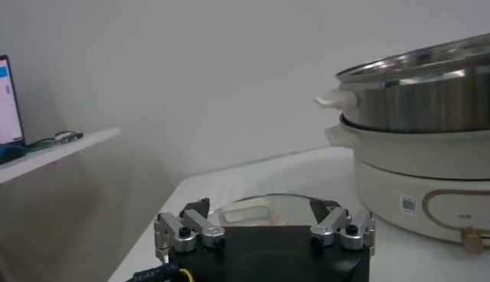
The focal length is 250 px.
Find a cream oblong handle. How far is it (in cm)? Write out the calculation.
Position in the image: (339, 99)
Opposite edges: (316, 96), (357, 102)
Size in pixels = sqrt((357 - 316)**2 + (102 - 96)**2) = 41 px
Actual size ~ 6.3 cm
Depth = focal length * actual size / size in pixels = 250 * 6.3 / 41 = 38.4 cm
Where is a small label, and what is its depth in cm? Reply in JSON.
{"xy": [409, 203], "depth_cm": 31.4}
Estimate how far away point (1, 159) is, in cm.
45.8
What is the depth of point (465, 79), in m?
0.235
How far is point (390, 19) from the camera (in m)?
0.630
